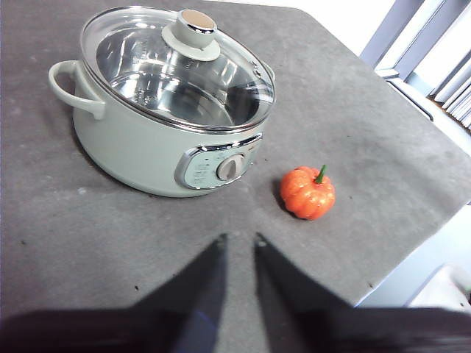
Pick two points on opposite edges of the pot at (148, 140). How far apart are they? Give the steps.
Physical span: about 24.2 cm
Opposite edges: (80, 34), (248, 166)
Apparent span = sqrt((248 - 80)^2 + (166 - 34)^2) = 214 px
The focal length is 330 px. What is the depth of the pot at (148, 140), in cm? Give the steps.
Distance = focal length * physical span / apparent span = 330 * 24.2 / 214 = 37.3 cm
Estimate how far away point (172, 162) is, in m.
0.370
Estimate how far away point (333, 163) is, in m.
0.634
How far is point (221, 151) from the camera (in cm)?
37.2
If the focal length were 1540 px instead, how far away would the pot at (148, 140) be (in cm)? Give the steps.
Distance = focal length * physical span / apparent span = 1540 * 24.2 / 214 = 174.1 cm
